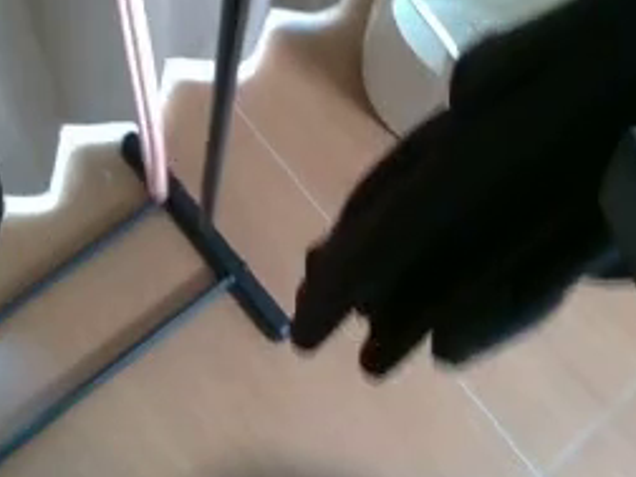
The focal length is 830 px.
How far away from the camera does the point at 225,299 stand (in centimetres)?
122.7

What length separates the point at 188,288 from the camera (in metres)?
1.221

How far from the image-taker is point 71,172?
4.085 feet

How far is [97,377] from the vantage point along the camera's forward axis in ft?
3.779

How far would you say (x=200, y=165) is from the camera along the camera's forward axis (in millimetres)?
1277

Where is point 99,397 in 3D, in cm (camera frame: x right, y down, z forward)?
(-31.2, 22.4, 115.6)

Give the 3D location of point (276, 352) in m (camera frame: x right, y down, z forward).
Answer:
(-0.066, 0.164, 1.217)

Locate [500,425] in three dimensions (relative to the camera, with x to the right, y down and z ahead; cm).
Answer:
(26.1, 27.0, 124.4)

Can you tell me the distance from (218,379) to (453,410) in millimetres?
345

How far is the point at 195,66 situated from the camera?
1.311 metres

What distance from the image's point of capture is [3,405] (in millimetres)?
1130

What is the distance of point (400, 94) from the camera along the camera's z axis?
1.265 metres

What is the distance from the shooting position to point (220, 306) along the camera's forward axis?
1223mm

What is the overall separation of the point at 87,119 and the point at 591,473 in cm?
90.1

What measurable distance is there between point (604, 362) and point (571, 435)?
12.6 cm

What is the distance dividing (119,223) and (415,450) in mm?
543

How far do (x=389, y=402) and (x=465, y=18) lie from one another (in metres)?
0.645
